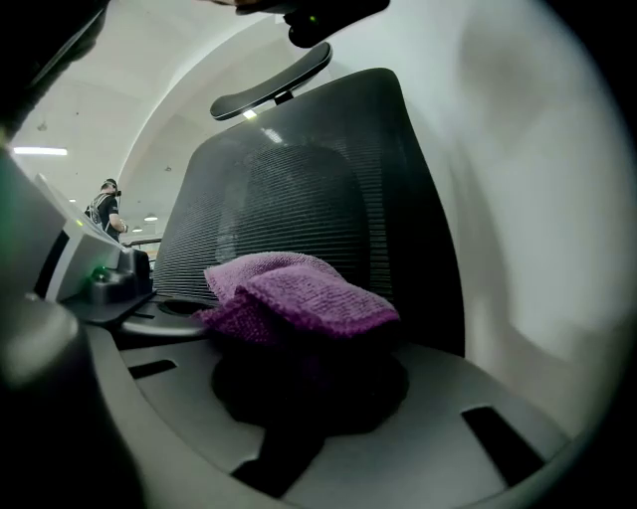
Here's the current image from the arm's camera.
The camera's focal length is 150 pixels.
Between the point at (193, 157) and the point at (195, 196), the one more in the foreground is the point at (195, 196).
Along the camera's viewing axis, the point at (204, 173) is 11 inches out.
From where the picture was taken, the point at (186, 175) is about 12 inches away.
